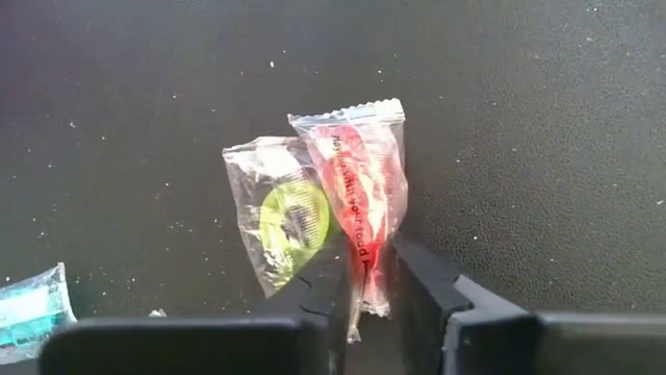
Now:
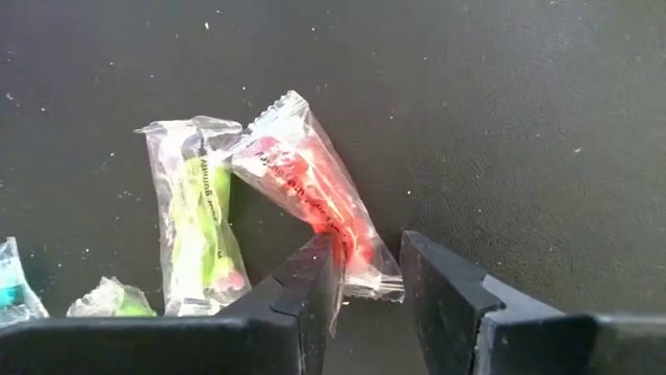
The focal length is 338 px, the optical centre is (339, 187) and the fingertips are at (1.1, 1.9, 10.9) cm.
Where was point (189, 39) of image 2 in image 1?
[253, 76]
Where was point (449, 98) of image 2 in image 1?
[519, 144]
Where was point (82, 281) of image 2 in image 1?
[125, 311]
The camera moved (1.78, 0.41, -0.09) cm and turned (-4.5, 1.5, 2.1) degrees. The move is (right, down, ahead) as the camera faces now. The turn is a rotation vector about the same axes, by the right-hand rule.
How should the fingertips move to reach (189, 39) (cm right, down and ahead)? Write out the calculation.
In image 1: (253, 76)
Lens distortion: small
Without the rotation = (253, 76) rotated by (4.5, -1.5, -2.1) degrees = (236, 48)
Disparity in x = 236 - 189 = 47 px
Pixels from centre = 236 - 339 = -103 px
Depth = (focal length × move right - pixels from centre × move ahead) / disparity = (338 × 1.78 - (-103) × (-0.09)) / 47 = (601.64 - 9.27) / 47 = 592.37 / 47 = 12.6 cm
Right of the camera = (x - centre x) × depth / focal length = (189 - 339) × 12.6 / 338 = -5.6 cm
Down from the camera = (y - centre y) × depth / focal length = (39 - 187) × 12.6 / 338 = -5.5 cm
Offset = (right, down, depth) - fingertips = (-5.6, -5.5, 12.6) - (1.1, 1.9, 10.9) = (-6.7, -7.4, 1.7) cm
Between the fingers? no
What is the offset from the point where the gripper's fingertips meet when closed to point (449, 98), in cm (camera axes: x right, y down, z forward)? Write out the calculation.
In image 1: (519, 144)
Lens distortion: small
Without the rotation = (519, 144) rotated by (4.5, -1.5, -2.1) degrees = (508, 111)
Disparity in x = 508 - 449 = 59 px
Pixels from centre = 508 - 339 = 169 px
Depth = (focal length × move right - pixels from centre × move ahead) / disparity = (338 × 1.78 - 169 × (-0.09)) / 59 = (601.64 - (-15.21)) / 59 = 616.85 / 59 = 10.5 cm
Right of the camera = (x - centre x) × depth / focal length = (449 - 339) × 10.5 / 338 = 3.4 cm
Down from the camera = (y - centre y) × depth / focal length = (98 - 187) × 10.5 / 338 = -2.8 cm
Offset = (right, down, depth) - fingertips = (3.4, -2.8, 10.5) - (1.1, 1.9, 10.9) = (2.3, -4.7, -0.4) cm
Between the fingers? no
